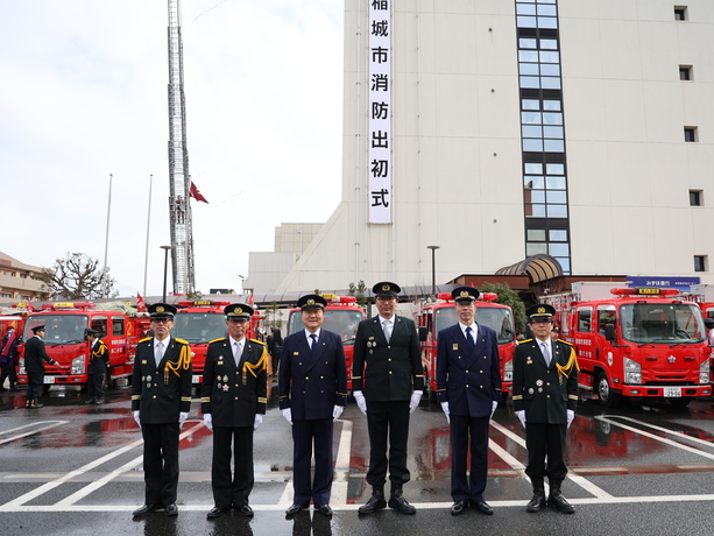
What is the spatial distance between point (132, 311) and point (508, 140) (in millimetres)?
26482

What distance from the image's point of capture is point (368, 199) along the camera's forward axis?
34.6 metres

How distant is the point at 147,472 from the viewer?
5249 millimetres

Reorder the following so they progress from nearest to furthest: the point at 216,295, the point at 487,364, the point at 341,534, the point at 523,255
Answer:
the point at 341,534 → the point at 487,364 → the point at 216,295 → the point at 523,255

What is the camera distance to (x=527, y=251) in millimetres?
34615

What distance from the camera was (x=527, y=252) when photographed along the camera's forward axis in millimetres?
34553

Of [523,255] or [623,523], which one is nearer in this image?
[623,523]

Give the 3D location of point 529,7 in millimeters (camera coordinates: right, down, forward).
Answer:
(12028, -18138, 37183)

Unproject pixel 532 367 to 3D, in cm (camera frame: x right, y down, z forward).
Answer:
(179, 101, 541)

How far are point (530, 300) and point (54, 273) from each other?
128ft

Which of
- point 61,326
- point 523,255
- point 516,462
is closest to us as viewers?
point 516,462

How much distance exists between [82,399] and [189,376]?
415 inches

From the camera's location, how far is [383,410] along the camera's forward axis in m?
5.35

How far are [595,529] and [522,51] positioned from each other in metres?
37.6

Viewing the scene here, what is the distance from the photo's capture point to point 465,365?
539 centimetres

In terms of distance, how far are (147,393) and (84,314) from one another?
11002 mm

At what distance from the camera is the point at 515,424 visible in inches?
383

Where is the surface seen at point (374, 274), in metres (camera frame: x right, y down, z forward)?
(1.14, 0.42, 34.67)

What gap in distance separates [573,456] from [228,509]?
15.3ft

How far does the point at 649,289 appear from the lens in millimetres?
11416

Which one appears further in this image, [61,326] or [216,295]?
[216,295]

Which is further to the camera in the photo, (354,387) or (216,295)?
(216,295)

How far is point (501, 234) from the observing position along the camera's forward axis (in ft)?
114
